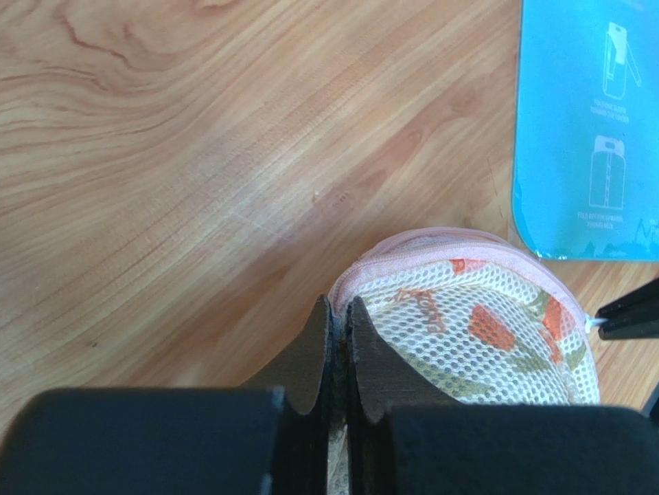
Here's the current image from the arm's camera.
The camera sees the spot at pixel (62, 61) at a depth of 145 mm.
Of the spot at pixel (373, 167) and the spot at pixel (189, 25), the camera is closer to the spot at pixel (189, 25).
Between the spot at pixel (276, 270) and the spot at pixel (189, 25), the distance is 96 mm.
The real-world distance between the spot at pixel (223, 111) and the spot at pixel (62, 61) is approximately 53 mm.
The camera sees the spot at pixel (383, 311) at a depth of 154 mm.
